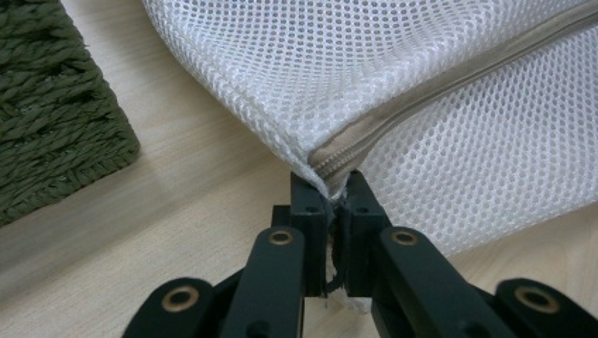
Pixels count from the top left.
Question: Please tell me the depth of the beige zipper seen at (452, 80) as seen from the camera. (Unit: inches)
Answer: 5.1in.

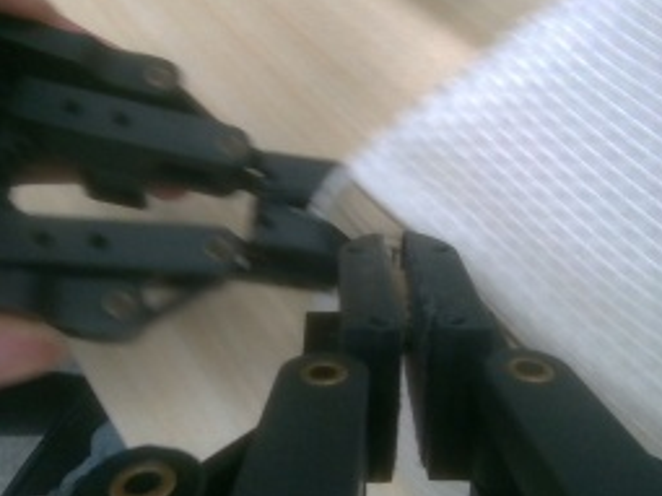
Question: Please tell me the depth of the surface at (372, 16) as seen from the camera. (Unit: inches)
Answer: 7.7in.

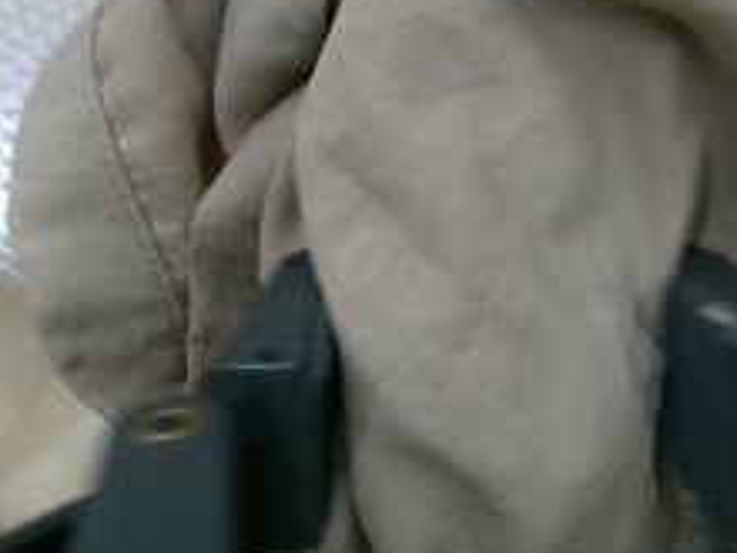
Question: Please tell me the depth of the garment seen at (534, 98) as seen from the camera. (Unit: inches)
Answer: 2.9in.

